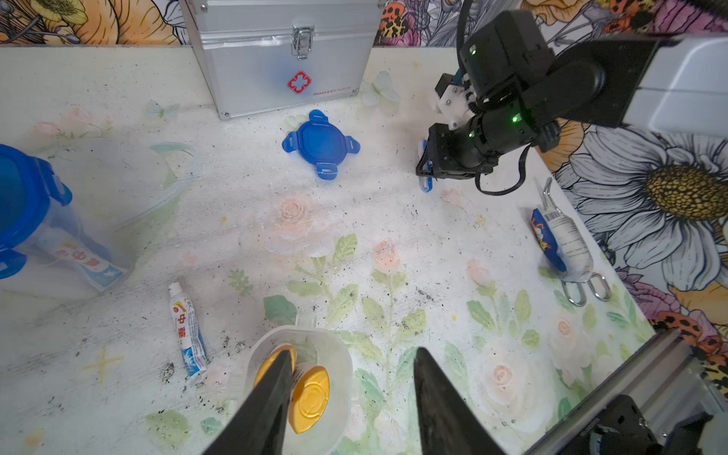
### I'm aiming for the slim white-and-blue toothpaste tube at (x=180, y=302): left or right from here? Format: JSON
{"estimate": "left"}

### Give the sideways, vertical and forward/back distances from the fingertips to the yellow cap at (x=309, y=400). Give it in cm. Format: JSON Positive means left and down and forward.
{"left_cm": 3, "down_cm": 10, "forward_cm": 5}

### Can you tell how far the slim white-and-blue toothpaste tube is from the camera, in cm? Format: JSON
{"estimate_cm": 28}

